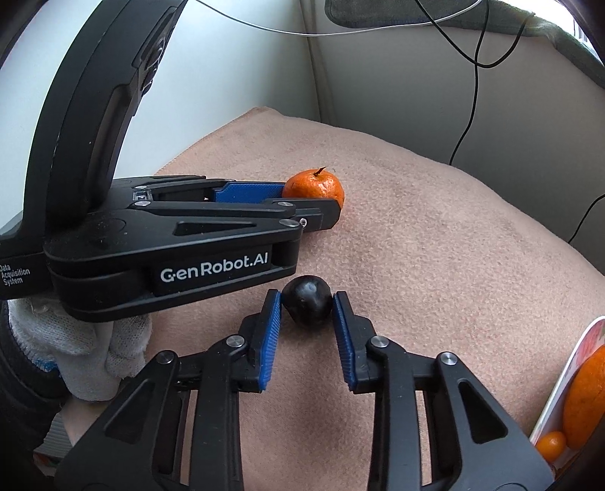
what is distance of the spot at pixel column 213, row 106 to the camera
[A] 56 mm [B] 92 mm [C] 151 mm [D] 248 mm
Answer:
D
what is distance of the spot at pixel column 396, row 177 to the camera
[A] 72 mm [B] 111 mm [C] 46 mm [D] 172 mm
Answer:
D
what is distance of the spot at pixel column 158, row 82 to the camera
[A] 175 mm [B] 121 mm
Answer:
A
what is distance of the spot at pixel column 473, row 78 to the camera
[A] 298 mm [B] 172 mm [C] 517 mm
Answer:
B
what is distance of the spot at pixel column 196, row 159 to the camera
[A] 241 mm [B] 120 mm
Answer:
A
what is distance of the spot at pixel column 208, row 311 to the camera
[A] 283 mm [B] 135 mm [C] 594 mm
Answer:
B
